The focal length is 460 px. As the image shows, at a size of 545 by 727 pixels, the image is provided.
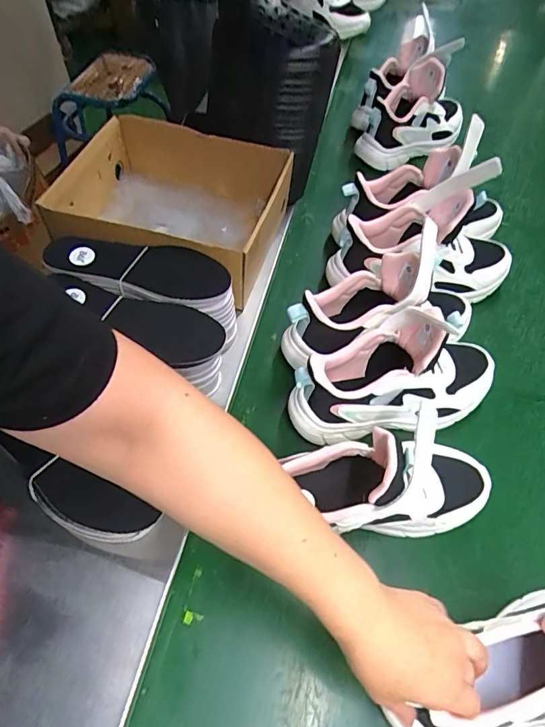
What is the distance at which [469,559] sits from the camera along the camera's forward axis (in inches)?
18.24

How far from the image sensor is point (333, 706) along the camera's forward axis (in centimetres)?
39.2

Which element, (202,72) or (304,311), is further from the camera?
(202,72)

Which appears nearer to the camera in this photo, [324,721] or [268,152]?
[324,721]

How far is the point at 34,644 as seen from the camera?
1.258 feet

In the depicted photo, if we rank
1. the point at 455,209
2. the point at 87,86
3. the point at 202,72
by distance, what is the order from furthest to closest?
the point at 87,86
the point at 202,72
the point at 455,209

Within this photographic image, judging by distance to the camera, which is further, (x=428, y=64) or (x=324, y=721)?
(x=428, y=64)

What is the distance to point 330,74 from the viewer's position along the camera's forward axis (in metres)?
0.61

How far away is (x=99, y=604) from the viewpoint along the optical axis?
399mm

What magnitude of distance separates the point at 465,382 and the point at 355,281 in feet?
0.56

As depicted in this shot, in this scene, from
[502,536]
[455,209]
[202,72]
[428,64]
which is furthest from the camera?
[202,72]

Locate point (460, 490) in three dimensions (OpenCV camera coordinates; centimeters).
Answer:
(18.4, 12.4, 44.7)

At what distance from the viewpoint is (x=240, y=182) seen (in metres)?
0.65

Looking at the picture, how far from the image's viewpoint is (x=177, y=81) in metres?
1.07

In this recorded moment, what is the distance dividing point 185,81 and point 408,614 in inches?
44.68

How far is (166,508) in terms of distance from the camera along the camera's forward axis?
285 millimetres

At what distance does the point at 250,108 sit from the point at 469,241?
37.3 cm

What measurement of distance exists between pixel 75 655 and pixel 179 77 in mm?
1124

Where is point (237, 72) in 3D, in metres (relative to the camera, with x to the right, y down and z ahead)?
(-0.052, -0.426, 0.670)

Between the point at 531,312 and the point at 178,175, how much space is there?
54.7 centimetres

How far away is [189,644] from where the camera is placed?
0.41 meters

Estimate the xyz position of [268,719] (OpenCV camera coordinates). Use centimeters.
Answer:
(-0.3, 29.8, 38.3)

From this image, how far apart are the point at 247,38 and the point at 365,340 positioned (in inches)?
17.74
